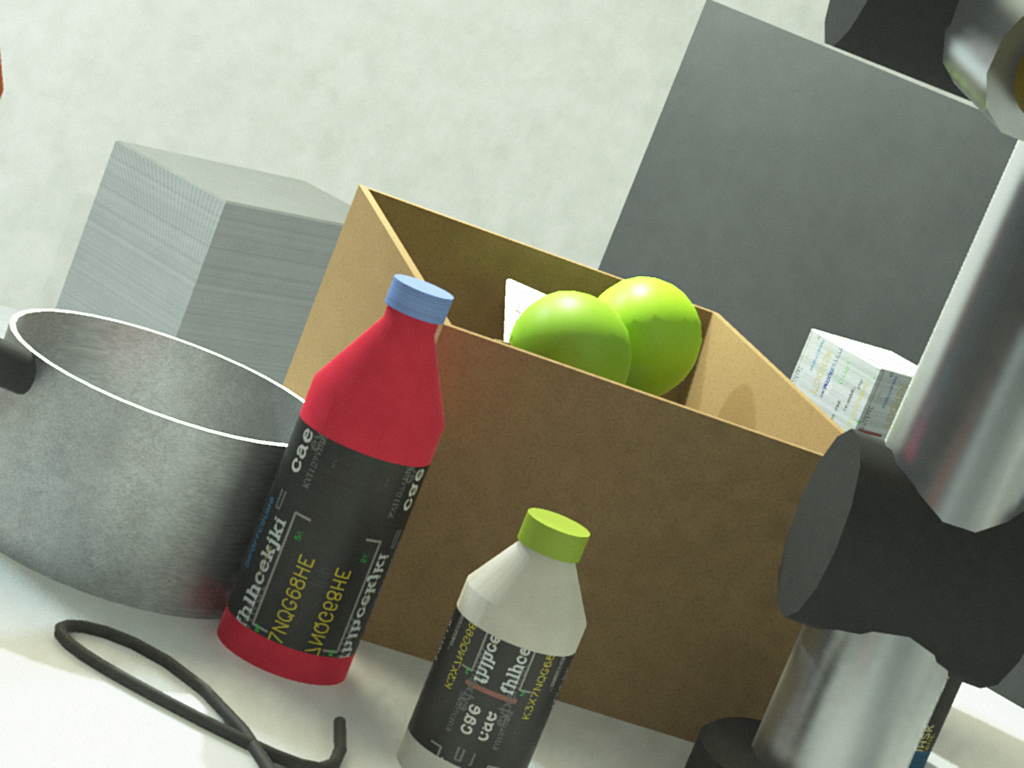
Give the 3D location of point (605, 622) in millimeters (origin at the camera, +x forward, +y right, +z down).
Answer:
(1273, 49, 125)

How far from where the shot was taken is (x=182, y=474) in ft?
3.782

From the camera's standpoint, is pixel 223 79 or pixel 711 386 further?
pixel 223 79

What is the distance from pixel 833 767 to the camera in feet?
3.845

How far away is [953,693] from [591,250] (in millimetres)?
3794

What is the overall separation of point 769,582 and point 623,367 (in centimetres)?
21.2

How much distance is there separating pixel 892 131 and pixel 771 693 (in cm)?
57.9

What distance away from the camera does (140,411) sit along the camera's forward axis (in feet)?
3.747

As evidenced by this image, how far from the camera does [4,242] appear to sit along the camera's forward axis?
4.564 metres

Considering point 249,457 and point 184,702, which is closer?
point 184,702

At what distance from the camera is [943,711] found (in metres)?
1.395

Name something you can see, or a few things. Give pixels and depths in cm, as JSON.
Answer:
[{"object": "pot", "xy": [132, 466], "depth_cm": 114.8}]

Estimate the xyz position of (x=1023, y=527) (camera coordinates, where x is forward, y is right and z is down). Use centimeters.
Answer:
(115.6, 24.3, 6.8)

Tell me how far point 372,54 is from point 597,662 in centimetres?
359.4

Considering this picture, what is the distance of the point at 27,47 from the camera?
4.452 m

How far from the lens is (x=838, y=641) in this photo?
46.03 inches

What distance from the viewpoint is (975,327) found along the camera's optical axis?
44.71 inches

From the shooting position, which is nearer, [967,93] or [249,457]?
[967,93]
